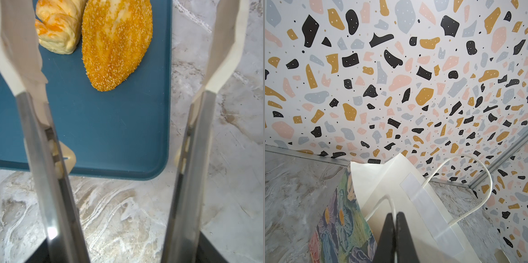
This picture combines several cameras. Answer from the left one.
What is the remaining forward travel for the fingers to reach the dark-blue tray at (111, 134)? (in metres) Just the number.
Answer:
0.132
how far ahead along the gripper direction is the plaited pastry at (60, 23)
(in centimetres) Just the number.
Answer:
17.9
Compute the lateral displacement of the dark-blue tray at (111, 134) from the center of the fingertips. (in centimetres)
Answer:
left by 1.8
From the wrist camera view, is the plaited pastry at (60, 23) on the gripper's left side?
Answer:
Yep.
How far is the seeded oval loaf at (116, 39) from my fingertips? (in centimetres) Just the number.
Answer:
17.7
